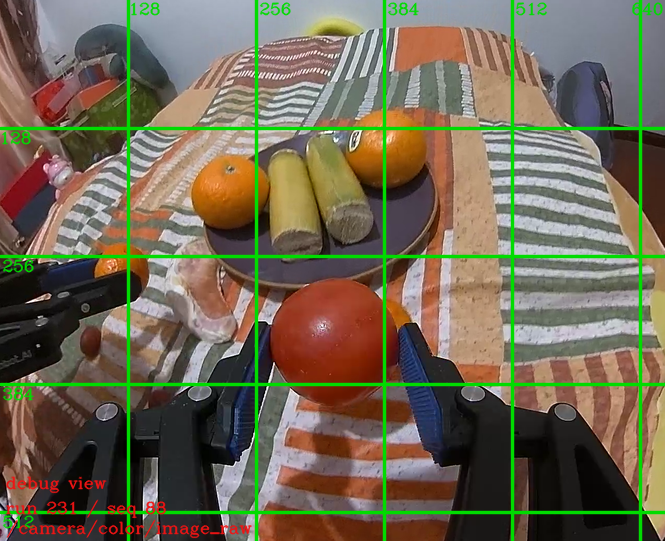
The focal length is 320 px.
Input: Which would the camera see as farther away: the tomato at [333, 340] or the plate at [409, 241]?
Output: plate
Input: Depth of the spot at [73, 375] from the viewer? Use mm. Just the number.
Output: 196
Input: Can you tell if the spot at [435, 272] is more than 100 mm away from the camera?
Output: Yes
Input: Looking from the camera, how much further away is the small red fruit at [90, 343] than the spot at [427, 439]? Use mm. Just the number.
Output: 134
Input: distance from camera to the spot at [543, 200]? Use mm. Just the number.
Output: 216
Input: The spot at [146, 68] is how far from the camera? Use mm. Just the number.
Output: 1145
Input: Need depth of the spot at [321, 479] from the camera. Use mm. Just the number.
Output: 144
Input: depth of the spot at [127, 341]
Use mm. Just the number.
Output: 216
